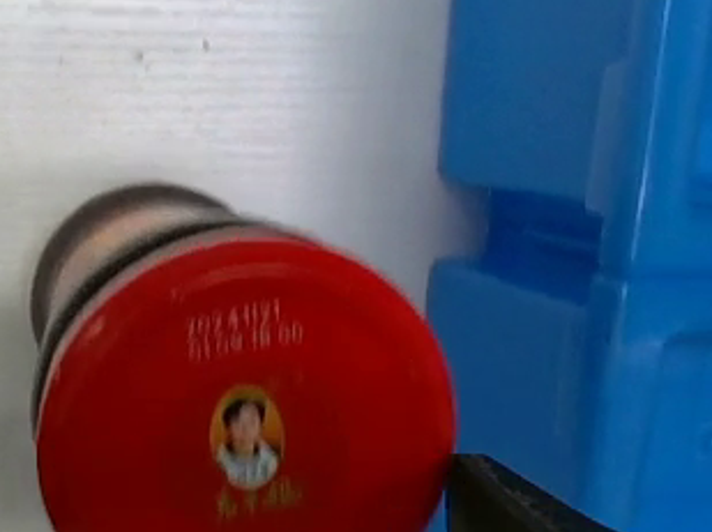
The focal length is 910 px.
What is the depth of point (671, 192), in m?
0.17
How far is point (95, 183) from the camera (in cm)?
25.2
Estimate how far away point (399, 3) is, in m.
0.26
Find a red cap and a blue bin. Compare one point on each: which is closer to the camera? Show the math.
Red cap: at (247, 429), depth ≈ 13.1 cm
Blue bin: at (646, 114), depth ≈ 16.1 cm
Compare the depths: 13.1 < 16.1
Closer: red cap
